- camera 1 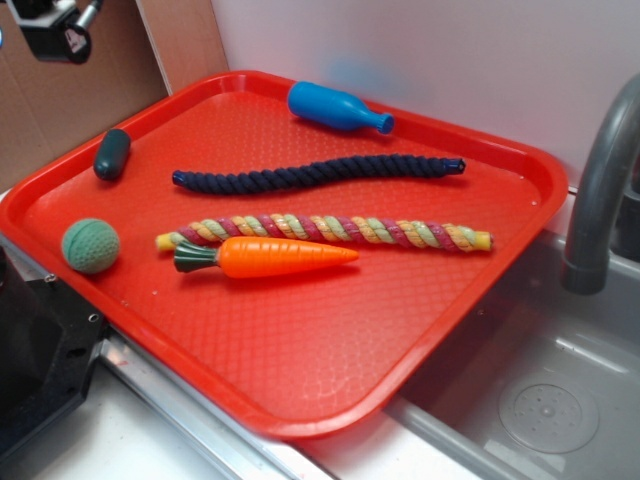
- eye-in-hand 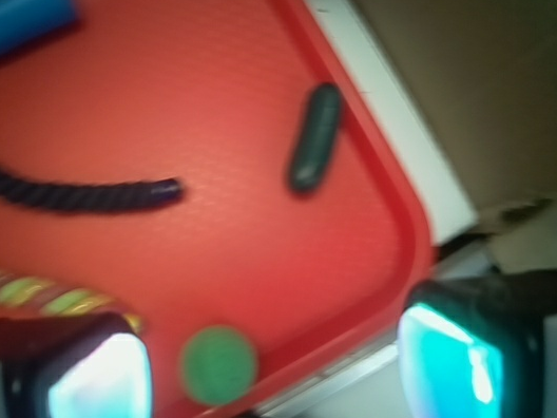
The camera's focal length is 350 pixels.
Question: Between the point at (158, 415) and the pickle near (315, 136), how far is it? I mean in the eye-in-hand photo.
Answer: 0.184 meters.

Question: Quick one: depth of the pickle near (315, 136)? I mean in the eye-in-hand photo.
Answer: 0.208 meters.

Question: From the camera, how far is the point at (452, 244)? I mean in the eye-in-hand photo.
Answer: 0.233 meters.

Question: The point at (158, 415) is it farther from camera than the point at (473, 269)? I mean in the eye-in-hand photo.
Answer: No.

